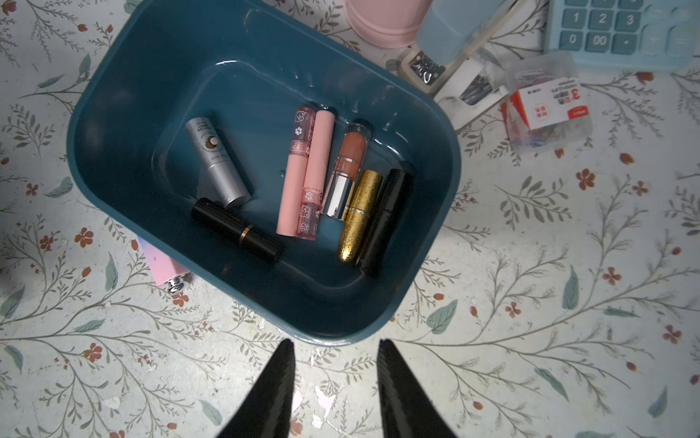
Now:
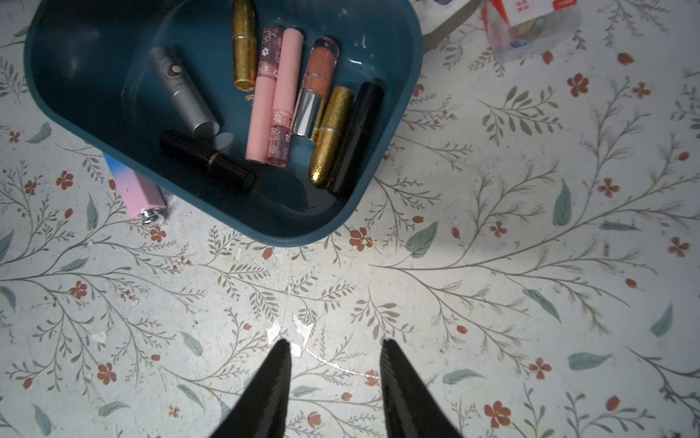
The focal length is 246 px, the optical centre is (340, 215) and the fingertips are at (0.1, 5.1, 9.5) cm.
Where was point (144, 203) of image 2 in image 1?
[171, 272]
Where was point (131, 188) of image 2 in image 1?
[157, 257]
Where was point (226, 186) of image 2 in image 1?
[256, 259]
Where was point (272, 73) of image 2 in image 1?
[305, 150]
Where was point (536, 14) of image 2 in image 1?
[553, 121]
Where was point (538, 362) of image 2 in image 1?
out of view
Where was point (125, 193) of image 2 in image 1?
[151, 259]
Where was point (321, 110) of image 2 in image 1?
[351, 191]
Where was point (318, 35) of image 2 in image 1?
[350, 119]
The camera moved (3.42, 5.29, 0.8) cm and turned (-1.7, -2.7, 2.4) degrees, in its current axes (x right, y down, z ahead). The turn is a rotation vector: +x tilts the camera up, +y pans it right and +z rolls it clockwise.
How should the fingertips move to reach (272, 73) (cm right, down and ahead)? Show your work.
In image 1: (305, 150)
Lens distortion: small
With the camera's turn undone = (305, 150) rotated by (1.7, 2.7, -2.4) degrees = (314, 144)
Parallax in y = 144 - 73 = 71 px
Pixels from centre = 144 - 215 = -71 px
Depth = (focal length * move down - pixels from centre * move ahead) / parallax = (246 * 5.29 - (-71) * 0.8) / 71 = (1301.34 - (-56.8)) / 71 = 1358.14 / 71 = 19.1 cm
Right of the camera ≈ -5.2 cm
Down from the camera ≈ -10.2 cm
Offset = (right, down, depth) - fingertips = (-5.2, -10.2, 19.1) - (0.1, 5.1, 9.5) = (-5.3, -15.3, 9.6) cm
Between the fingers? no
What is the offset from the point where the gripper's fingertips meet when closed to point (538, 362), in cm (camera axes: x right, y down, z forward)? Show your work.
In image 1: out of view, so can't triangulate
Depth ≈ 19.2 cm
Right of the camera ≈ 15.5 cm
Down from the camera ≈ 10.8 cm
Offset = (right, down, depth) - fingertips = (15.5, 10.8, 19.2) - (0.1, 5.1, 9.5) = (15.4, 5.7, 9.7) cm
Between the fingers? no
